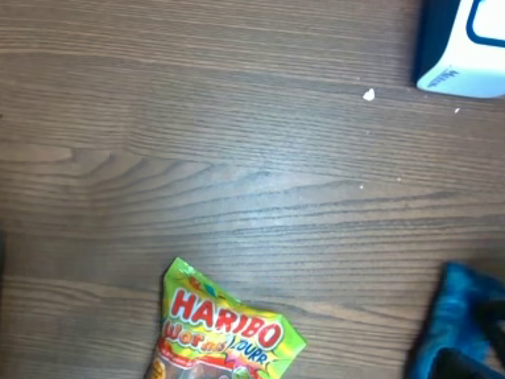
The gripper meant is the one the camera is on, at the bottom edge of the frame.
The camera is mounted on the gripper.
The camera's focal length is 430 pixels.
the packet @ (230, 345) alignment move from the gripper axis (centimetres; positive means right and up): (2.9, -19.0)
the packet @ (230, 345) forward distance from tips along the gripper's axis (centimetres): 21.8
